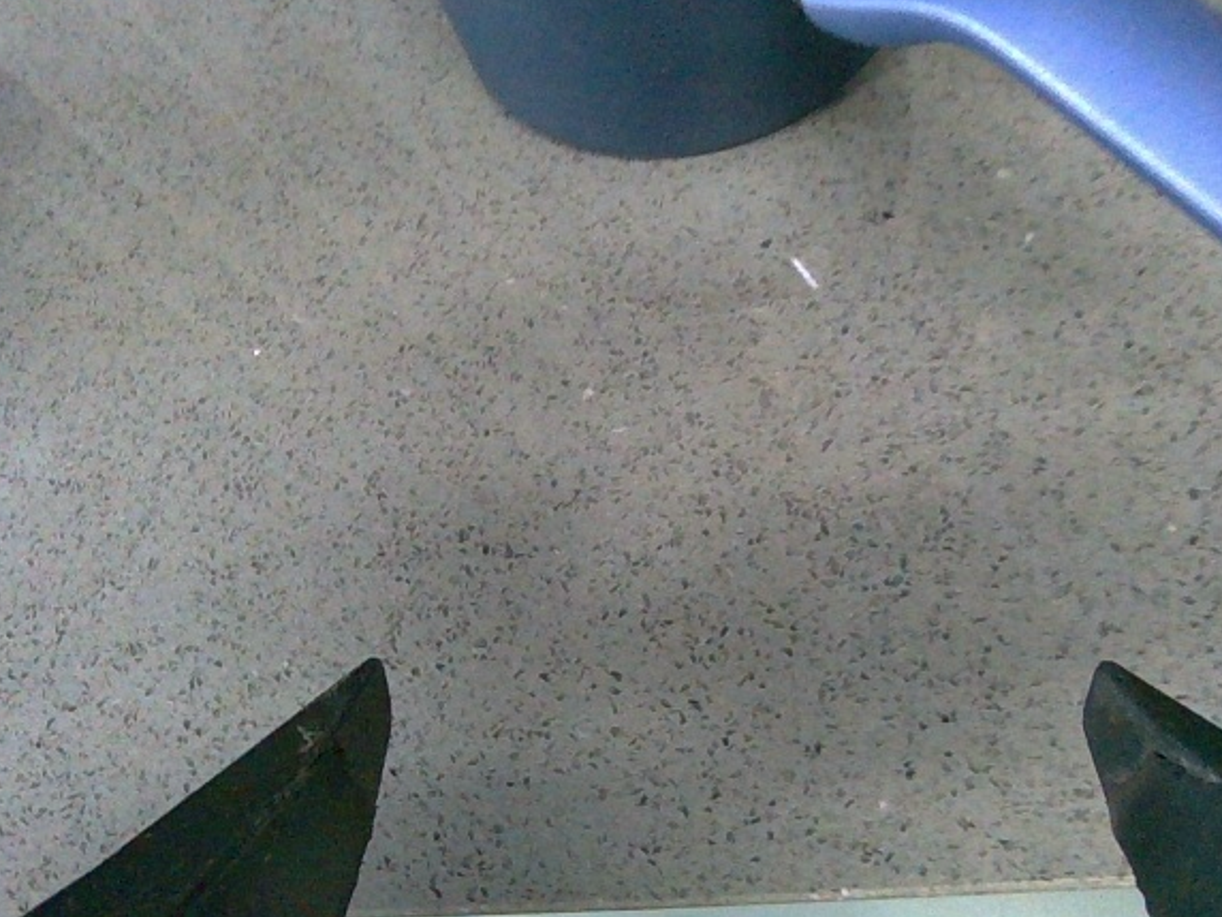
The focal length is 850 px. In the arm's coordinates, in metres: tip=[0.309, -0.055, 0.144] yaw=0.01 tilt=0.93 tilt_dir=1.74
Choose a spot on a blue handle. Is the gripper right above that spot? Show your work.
Blue handle: pixel (1197, 103)
Spot straight below the gripper: (784, 769)
Error right in the picture ≈ 0.081 m
Error up in the picture ≈ 0.099 m
Picture right, in the arm's axes = (cos(yaw), sin(yaw)) = (cos(0.01), sin(0.01)) = (1.000, 0.010)
Picture up, in the arm's axes = (-sin(yaw), cos(yaw)) = (-0.010, 1.000)
Move = error right × picture right + error up × picture up = 0.081 × (1.000, 0.010) + 0.099 × (-0.010, 1.000) = (0.080, 0.100) m
Target = tip + move = (0.309, -0.055) + (0.080, 0.100) = (0.389, 0.045) m
Distance to move = √(0.080² + 0.100²) = 0.128 m
Lined up (within 0.02 m)? 0.128 ≥ 0.02, so no
